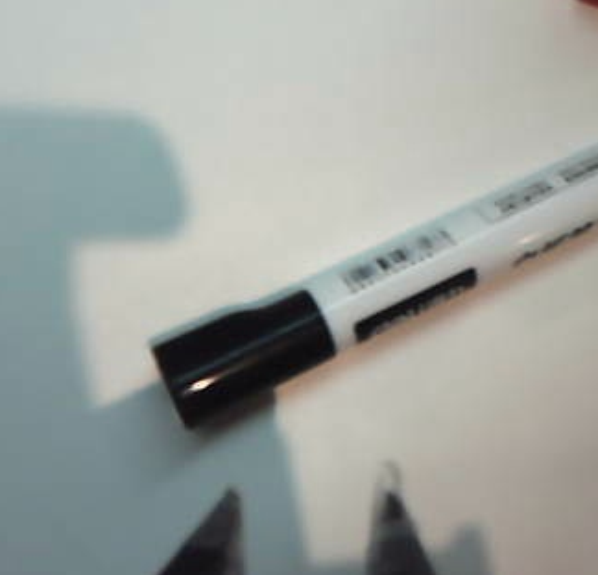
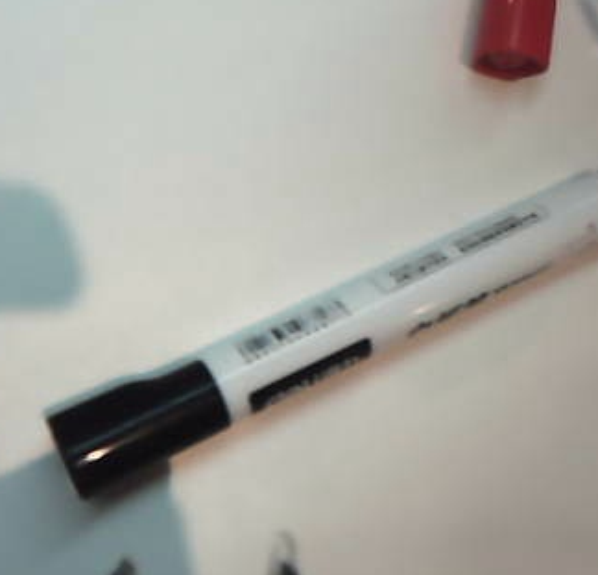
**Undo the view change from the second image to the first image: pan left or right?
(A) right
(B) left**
A

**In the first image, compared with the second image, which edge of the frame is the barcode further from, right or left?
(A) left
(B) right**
A

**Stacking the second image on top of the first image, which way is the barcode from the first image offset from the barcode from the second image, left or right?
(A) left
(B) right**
B

